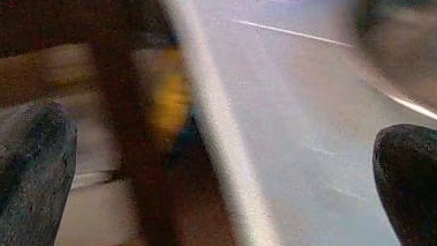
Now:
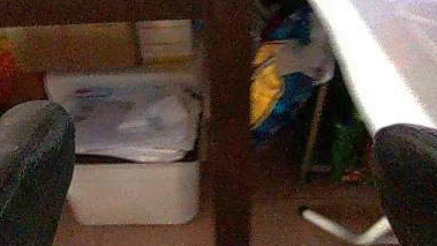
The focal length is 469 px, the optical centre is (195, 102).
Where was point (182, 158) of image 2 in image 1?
[108, 179]
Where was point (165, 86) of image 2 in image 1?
[76, 107]
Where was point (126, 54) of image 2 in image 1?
[31, 83]
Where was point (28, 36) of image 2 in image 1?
out of view
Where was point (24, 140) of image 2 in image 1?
on the gripper
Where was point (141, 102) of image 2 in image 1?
hidden
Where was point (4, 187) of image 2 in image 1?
on the gripper
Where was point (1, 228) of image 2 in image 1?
on the gripper
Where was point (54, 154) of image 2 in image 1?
on the gripper
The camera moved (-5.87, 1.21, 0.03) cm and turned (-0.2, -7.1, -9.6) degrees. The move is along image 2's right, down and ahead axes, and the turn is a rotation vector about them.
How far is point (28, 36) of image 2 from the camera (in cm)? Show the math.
Match in image 1: out of view, so can't triangulate
Depth ≈ 110.4 cm
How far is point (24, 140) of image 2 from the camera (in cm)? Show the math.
Match in image 1: it moves with the camera, so can't triangulate
Depth ≈ 8.0 cm
